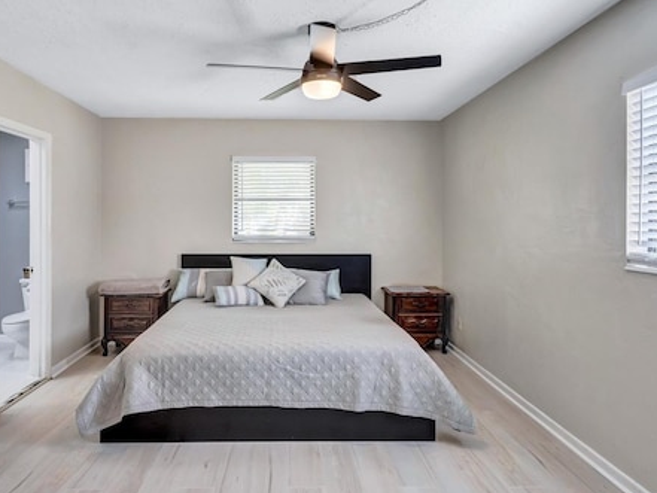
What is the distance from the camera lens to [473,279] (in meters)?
4.13

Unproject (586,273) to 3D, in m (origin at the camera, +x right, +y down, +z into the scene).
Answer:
(1.50, 0.14, 2.56)

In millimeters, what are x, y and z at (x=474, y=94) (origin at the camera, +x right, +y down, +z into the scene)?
(1324, -1411, 3807)

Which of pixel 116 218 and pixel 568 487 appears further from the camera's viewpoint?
pixel 116 218

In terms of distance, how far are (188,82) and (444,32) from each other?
1.99 m

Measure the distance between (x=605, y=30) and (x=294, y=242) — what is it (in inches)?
128

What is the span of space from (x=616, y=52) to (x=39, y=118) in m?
4.03

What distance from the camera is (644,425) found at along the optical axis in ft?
7.17

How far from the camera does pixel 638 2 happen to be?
208 cm

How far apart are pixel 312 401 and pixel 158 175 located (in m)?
3.12

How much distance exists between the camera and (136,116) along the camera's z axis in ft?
14.1

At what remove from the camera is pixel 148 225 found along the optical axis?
446cm

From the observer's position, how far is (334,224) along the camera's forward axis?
4703 millimetres

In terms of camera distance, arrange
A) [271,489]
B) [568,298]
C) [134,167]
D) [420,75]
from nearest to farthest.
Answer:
[271,489], [568,298], [420,75], [134,167]

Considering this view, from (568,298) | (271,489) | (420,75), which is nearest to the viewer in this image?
(271,489)

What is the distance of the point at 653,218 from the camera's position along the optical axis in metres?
2.12

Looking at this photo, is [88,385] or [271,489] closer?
[271,489]

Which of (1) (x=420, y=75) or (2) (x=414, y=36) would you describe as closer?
(2) (x=414, y=36)

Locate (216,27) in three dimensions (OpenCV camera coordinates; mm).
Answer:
(-658, -1285, 2262)

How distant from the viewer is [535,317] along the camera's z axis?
10.1ft

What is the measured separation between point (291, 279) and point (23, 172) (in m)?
3.38

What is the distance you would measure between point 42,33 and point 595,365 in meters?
3.80

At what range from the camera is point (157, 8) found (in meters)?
2.03
